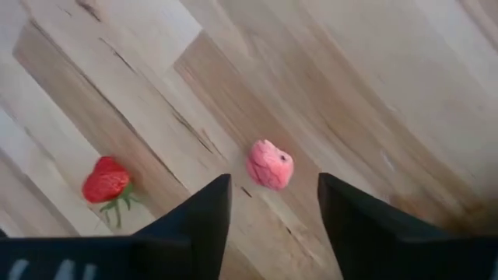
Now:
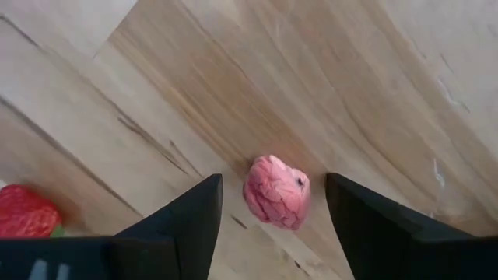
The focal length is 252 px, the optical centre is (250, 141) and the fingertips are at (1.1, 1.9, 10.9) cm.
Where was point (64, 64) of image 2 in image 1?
[145, 81]
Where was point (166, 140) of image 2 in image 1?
[200, 129]
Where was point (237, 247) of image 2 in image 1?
[245, 214]
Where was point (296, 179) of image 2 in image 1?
[280, 155]
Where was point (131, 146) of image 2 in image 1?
[179, 134]
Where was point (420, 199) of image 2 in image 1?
[378, 182]
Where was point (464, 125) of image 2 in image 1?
[402, 124]
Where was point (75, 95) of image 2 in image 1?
[149, 99]
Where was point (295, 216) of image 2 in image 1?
[277, 178]
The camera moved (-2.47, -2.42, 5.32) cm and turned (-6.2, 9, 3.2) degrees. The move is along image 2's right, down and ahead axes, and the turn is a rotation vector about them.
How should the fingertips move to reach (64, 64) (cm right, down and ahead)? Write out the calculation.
Same point in image 1: (145, 81)
Lens distortion: small
Without the rotation = (145, 81) rotated by (6.2, -9, -3.2) degrees = (86, 53)
Shift in x = 86 - 64 = 22 px
Pixels from centre = 86 - 250 = -164 px
Depth = (focal length * move right - pixels from centre * move ahead) / shift = (252 * (-2.47) - (-164) * 5.32) / 22 = (-622.44 - (-872.48)) / 22 = 250.04 / 22 = 11.4 cm
Right of the camera = (x - centre x) * depth / focal length = (64 - 250) * 11.4 / 252 = -8.4 cm
Down from the camera = (y - centre y) * depth / focal length = (64 - 141) * 11.4 / 252 = -3.5 cm
Offset = (right, down, depth) - fingertips = (-8.4, -3.5, 11.4) - (1.1, 1.9, 10.9) = (-9.5, -5.4, 0.5) cm
Between the fingers? no
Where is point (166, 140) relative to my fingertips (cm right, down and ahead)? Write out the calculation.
Same point in image 1: (200, 129)
Lens distortion: small
Without the rotation = (200, 129) rotated by (6.2, -9, -3.2) degrees = (155, 104)
Shift in y = 104 - 140 = -36 px
Pixels from centre = 104 - 141 = -37 px
Depth = (focal length * move down - pixels from centre * move ahead) / shift = (252 * (-2.42) - (-37) * 5.32) / (-36) = (-609.84 - (-196.84)) / (-36) = -413 / (-36) = 11.5 cm
Right of the camera = (x - centre x) * depth / focal length = (166 - 250) * 11.5 / 252 = -3.8 cm
Down from the camera = (y - centre y) * depth / focal length = (140 - 141) * 11.5 / 252 = 0.0 cm
Offset = (right, down, depth) - fingertips = (-3.8, 0.0, 11.5) - (1.1, 1.9, 10.9) = (-4.9, -1.9, 0.6) cm
Between the fingers? maybe
